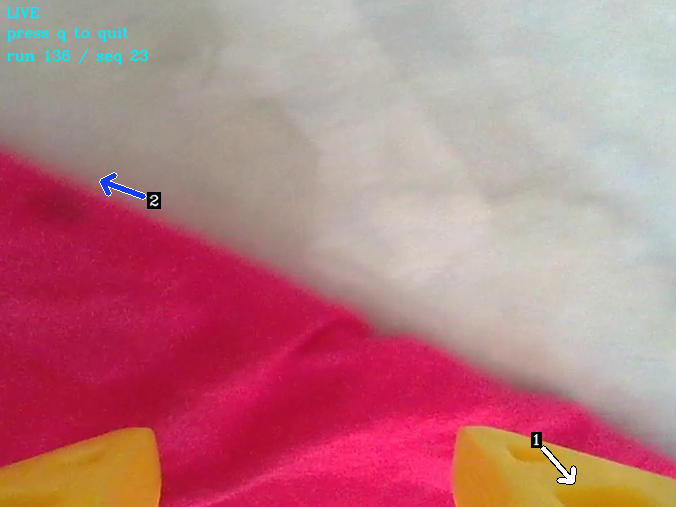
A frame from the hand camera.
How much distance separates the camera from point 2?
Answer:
About 0.093 m.
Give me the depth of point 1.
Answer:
About 0.073 m.
